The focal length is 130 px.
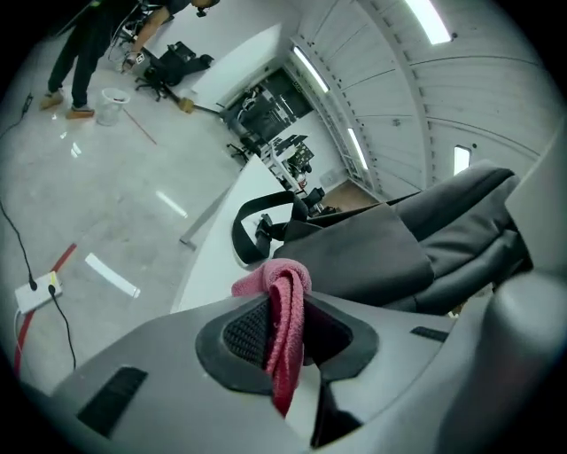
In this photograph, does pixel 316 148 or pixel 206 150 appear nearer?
pixel 206 150

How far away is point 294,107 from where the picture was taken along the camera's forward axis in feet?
11.71

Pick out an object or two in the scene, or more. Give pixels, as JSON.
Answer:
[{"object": "cloth", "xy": [282, 298]}]

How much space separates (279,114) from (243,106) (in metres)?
1.21

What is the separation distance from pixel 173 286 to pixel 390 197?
16.760 feet

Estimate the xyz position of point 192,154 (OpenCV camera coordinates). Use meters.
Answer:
(-1.221, -0.970, 1.439)

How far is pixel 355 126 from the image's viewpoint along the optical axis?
2742 mm

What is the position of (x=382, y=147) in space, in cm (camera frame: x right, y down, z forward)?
(233.8, -192.3, 250.1)

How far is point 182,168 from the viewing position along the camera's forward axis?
1186 millimetres

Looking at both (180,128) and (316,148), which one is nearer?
(180,128)

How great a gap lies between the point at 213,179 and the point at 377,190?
184.43 inches

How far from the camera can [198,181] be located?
1299 mm

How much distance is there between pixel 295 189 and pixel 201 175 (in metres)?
1.26

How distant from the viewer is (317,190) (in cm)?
392.2

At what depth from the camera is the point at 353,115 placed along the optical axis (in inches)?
101.48

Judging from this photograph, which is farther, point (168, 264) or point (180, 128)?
point (180, 128)

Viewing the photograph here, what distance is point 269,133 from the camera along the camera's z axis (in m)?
4.04

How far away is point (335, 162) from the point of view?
439.9 cm
